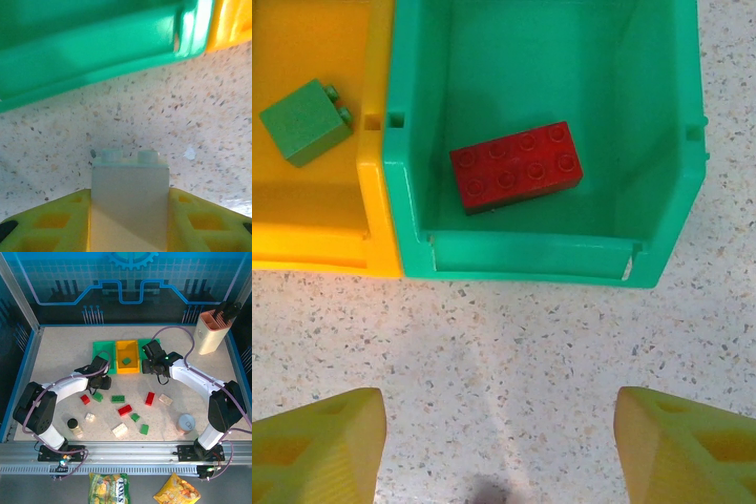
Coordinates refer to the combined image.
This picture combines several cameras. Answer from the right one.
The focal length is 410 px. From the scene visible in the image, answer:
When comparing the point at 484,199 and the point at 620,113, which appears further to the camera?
the point at 620,113

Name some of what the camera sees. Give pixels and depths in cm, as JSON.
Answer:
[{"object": "red lego", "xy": [516, 168], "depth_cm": 21.1}, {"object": "green lego", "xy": [306, 123], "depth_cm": 22.0}]

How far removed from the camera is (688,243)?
0.751ft

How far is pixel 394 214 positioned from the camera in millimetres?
169

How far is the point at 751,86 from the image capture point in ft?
0.790

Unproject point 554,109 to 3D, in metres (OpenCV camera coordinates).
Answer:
(0.028, -0.081, 0.237)

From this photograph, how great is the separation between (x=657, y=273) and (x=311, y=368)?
188mm

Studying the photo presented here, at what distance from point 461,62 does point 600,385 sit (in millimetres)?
199

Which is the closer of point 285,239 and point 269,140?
point 285,239

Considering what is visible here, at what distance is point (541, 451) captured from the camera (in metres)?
0.215

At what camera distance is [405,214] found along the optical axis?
0.169 metres

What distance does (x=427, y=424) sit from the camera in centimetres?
21.7

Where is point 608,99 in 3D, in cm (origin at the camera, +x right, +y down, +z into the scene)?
(6.0, -8.7, 23.7)

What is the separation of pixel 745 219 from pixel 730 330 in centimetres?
6.2

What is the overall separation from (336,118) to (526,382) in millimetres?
176

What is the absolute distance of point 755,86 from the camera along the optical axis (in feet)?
0.790

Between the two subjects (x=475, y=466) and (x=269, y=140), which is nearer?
(x=475, y=466)

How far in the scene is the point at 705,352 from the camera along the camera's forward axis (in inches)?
8.69
